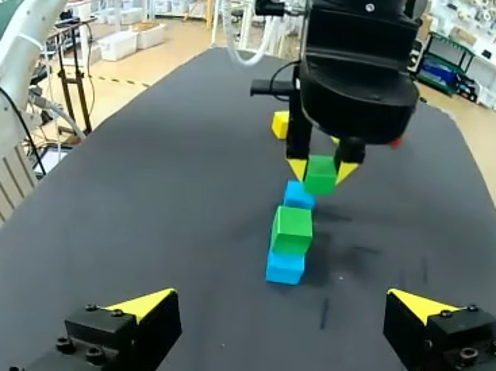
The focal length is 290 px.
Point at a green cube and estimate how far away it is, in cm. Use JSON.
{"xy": [293, 224], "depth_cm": 23.7}
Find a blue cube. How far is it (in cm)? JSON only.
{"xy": [285, 270], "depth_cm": 24.4}
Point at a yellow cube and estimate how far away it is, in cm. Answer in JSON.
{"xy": [279, 116], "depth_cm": 41.4}
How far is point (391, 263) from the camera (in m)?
0.299
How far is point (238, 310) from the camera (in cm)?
23.2
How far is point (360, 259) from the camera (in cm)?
29.6
